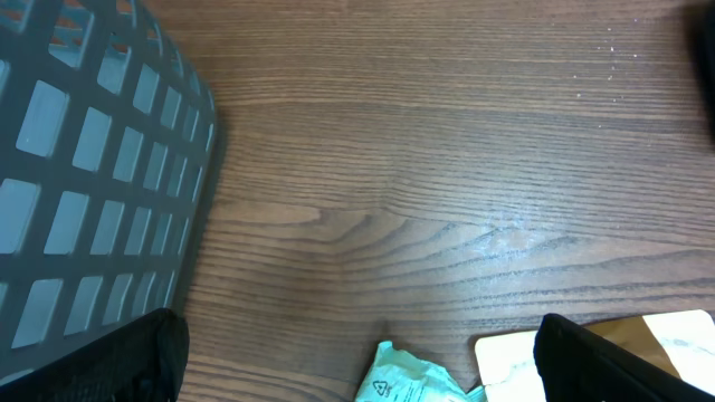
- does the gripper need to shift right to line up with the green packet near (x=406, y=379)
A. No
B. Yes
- B. Yes
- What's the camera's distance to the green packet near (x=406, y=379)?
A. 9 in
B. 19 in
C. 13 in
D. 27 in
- A. 9 in
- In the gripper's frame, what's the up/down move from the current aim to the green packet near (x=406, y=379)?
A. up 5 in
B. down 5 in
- B. down 5 in
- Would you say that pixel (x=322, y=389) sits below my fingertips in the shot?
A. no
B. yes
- B. yes
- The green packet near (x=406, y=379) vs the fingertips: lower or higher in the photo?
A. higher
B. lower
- B. lower
